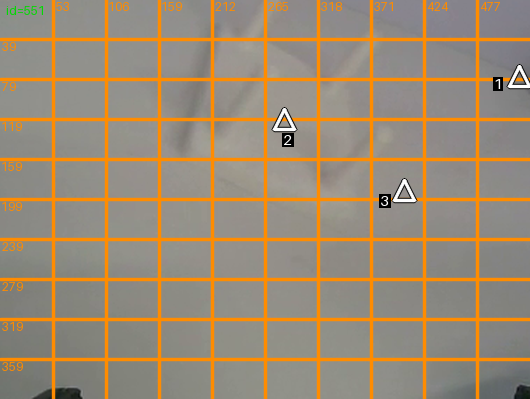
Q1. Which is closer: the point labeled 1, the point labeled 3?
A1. the point labeled 3

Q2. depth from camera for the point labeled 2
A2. 394mm

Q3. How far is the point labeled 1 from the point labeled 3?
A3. 472mm

